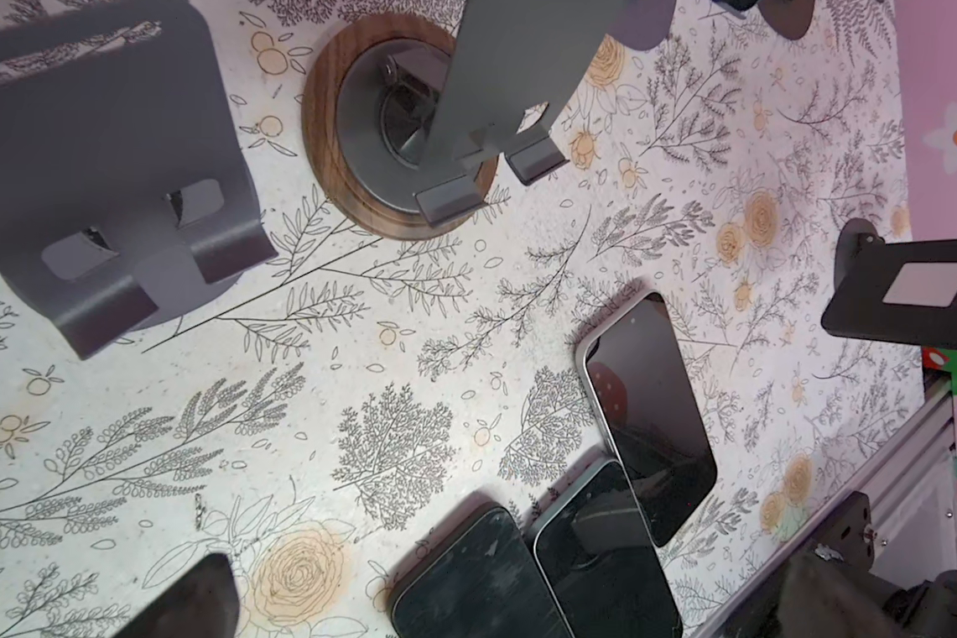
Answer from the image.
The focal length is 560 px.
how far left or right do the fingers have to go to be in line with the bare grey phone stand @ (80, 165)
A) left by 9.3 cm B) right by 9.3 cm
A
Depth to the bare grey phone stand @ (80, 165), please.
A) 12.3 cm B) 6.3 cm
A
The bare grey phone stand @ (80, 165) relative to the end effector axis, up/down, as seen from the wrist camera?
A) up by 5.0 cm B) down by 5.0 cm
A
